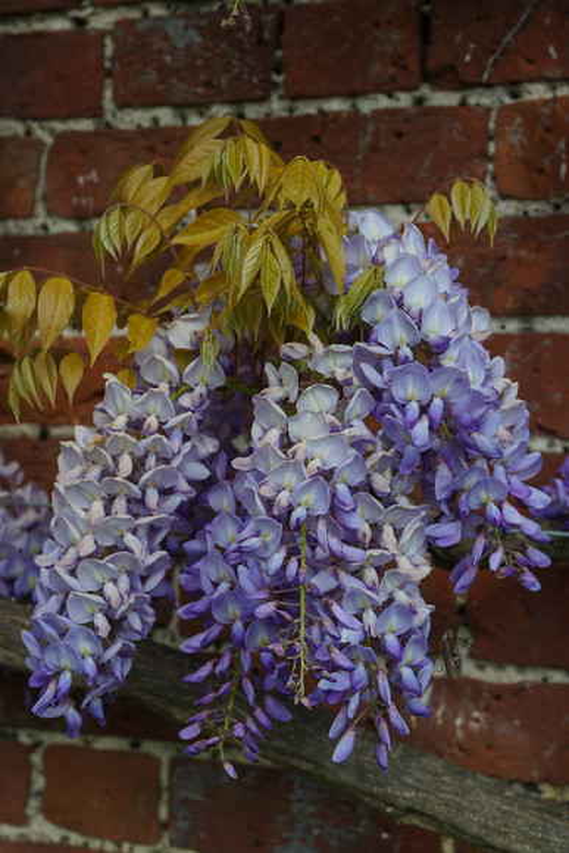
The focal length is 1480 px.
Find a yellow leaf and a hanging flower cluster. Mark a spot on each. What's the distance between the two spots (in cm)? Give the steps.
Yellow leaf: at (333, 246), depth ≈ 95.0 cm
Hanging flower cluster: at (116, 533), depth ≈ 97.6 cm
Difference across the image ≈ 23.3 cm
Depth difference = 97.6 - 95.0 = 2.6 cm
Distance = √(difference across the image² + depth difference²) = √(23.3² + 2.6²) = 23.4 cm
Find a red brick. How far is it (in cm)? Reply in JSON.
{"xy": [278, 815], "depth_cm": 124.9}
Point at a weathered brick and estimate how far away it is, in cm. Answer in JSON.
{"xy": [388, 149], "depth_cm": 121.2}
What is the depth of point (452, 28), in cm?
119.5
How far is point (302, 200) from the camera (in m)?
0.941
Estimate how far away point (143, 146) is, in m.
1.262
